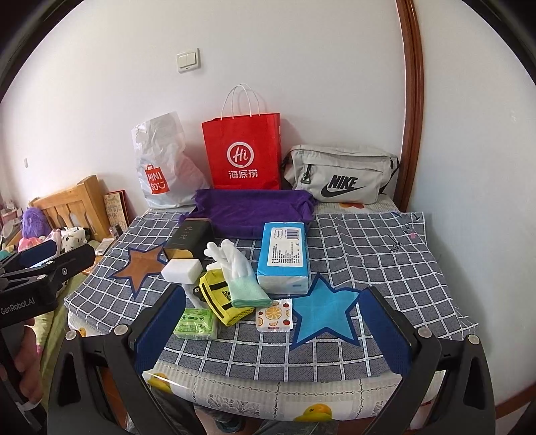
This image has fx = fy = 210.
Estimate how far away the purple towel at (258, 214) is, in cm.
59.8
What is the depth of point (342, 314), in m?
0.323
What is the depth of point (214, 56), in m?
0.511
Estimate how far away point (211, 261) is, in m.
0.460
